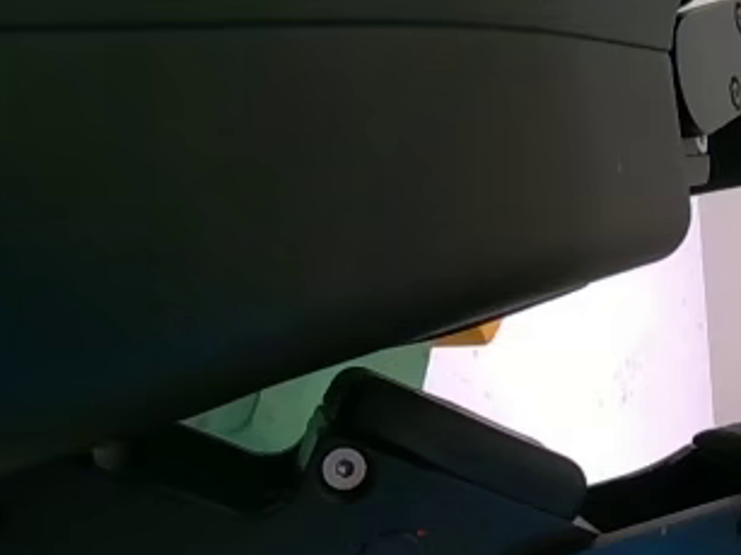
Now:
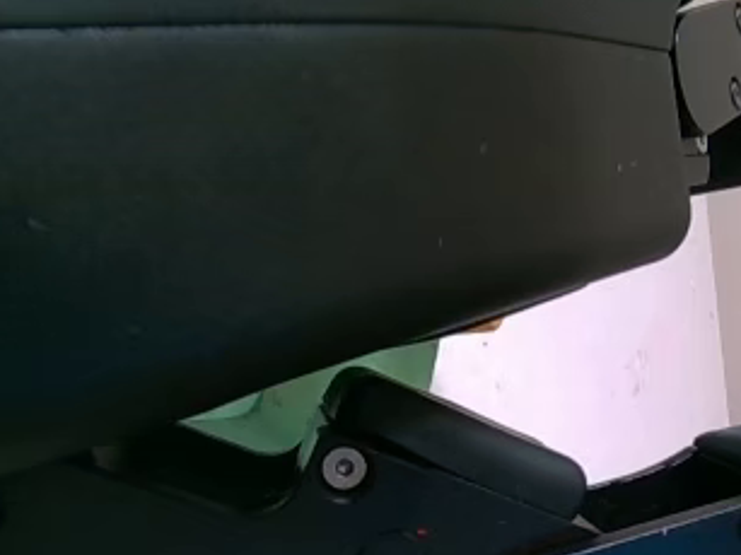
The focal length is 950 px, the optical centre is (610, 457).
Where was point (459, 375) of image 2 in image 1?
[451, 384]
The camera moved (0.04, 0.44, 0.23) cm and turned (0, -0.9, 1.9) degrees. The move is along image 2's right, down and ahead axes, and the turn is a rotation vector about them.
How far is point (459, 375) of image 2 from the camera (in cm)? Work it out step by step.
Match in image 1: (451, 384)
Lens distortion: small
Corrected for the turn = (451, 384) rotated by (0, 0.9, -1.9) degrees = (464, 389)
Shift in y = 389 - 375 = 14 px
Pixels from centre = 389 - 457 = -68 px
Depth = (focal length * move down - pixels from centre * move ahead) / shift = (950 * 0.44 - (-68) * 0.23) / 14 = (418 - (-15.64)) / 14 = 433.64 / 14 = 31.0 cm
